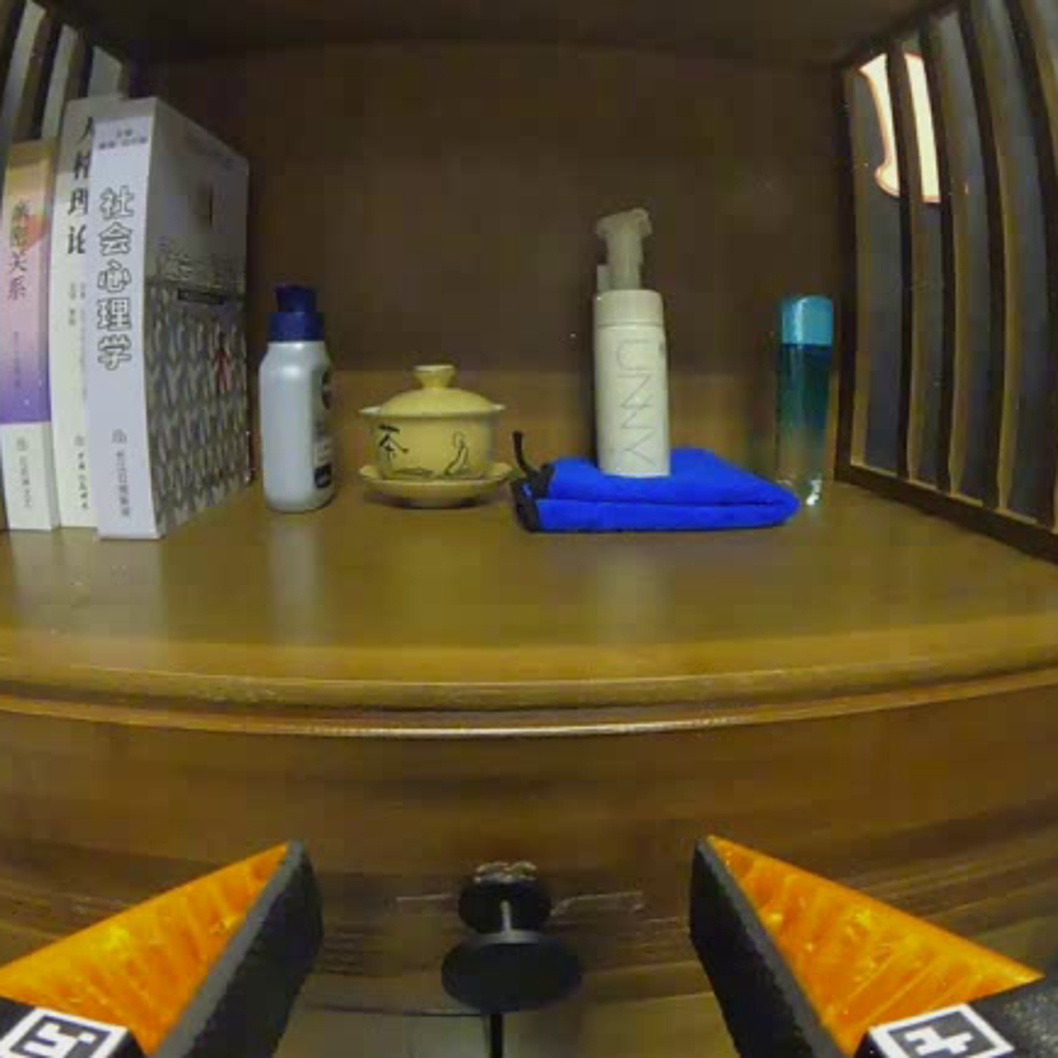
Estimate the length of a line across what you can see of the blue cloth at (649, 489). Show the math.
Physical span ≈ 12.8 cm
Edge pixels: (530, 493), (778, 485)
Span in the image = sqrt((778 - 530)^2 + (493 - 485)^2) = 248 px
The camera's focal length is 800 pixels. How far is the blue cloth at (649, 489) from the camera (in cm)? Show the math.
Depth = focal length * physical span / span in the image = 800 * 12.8 / 248 = 41.3 cm
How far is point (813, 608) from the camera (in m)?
0.27
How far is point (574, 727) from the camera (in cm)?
20.7
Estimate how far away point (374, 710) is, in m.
0.21
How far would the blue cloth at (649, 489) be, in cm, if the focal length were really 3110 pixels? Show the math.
Depth = focal length * physical span / span in the image = 3110 * 12.8 / 248 = 160.5 cm
